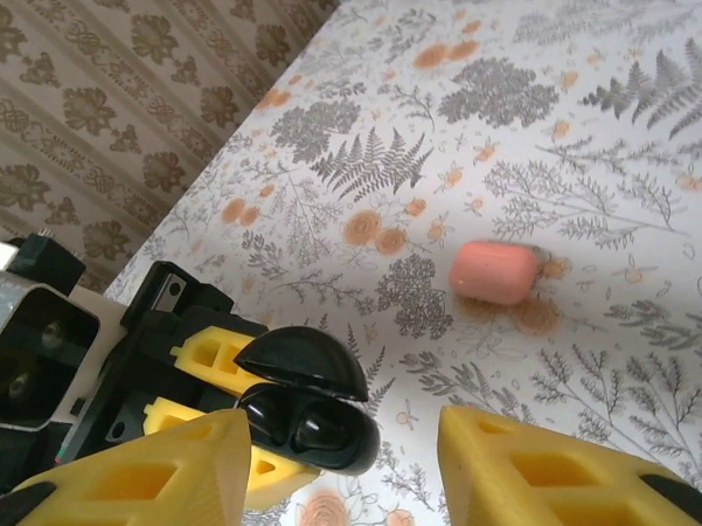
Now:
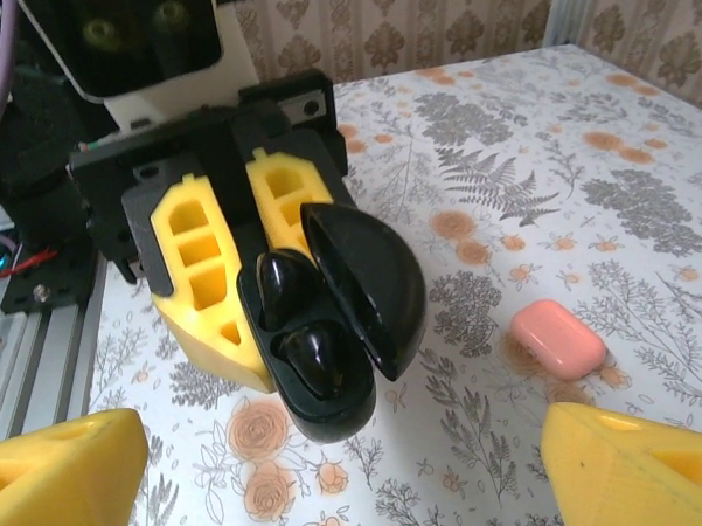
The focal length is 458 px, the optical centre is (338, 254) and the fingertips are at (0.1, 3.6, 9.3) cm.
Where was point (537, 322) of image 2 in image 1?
[468, 270]
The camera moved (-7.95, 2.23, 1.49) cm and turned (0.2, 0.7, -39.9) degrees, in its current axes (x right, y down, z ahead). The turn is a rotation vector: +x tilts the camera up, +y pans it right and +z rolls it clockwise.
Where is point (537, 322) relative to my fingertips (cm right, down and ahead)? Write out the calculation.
In image 1: (468, 270)
Lens distortion: small
Without the rotation = (468, 270) rotated by (-0.2, -0.7, 39.9) degrees = (422, 349)
Disparity in x = 422 − 537 = -115 px
Pixels from centre = 422 − 338 = 84 px
Depth = (focal length × move right − pixels from centre × move ahead) ÷ disparity = (458 × (-7.95) − 84 × 1.49) ÷ (-115) = (-3641.1 − 125.16) ÷ (-115) = -3766.26 ÷ (-115) = 32.8 cm
Right of the camera = (x − centre x) × depth ÷ focal length = (537 − 338) × 32.8 ÷ 458 = 14.3 cm
Down from the camera = (y − centre y) × depth ÷ focal length = (322 − 254) × 32.8 ÷ 458 = 4.9 cm
Offset = (right, down, depth) − fingertips = (14.3, 4.9, 32.8) − (0.1, 3.6, 9.3) = (14.2, 1.3, 23.5) cm
Between the fingers? no
